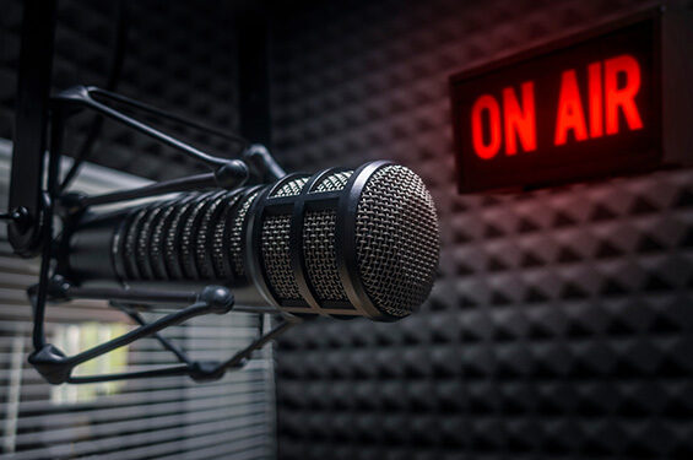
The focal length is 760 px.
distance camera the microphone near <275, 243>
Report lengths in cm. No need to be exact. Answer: About 34 cm from the camera.
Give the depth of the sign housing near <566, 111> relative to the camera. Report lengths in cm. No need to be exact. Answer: Looks like 73 cm.
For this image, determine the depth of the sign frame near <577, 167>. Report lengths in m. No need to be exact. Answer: The sign frame near <577, 167> sits about 0.72 m away.
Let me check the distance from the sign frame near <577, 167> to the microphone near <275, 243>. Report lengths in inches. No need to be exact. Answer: Roughly 18 in in a straight line.
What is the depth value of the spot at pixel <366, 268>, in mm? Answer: It's 315 mm away.
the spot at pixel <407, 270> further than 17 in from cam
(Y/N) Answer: N
